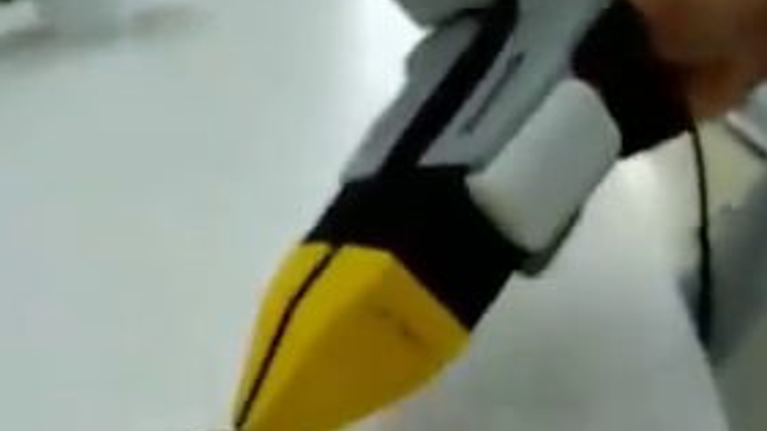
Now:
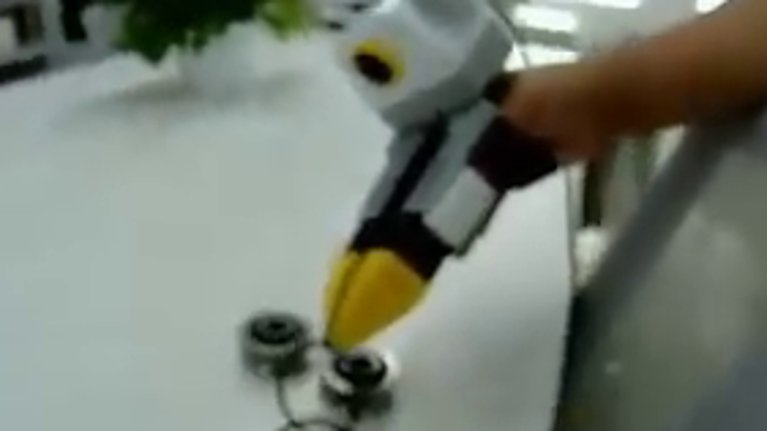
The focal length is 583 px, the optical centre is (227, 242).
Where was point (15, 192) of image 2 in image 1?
out of view
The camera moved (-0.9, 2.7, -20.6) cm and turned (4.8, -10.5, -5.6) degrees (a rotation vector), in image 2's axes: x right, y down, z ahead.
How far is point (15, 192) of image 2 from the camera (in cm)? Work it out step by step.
Match in image 1: out of view, so can't triangulate
Estimated depth ≈ 60.4 cm
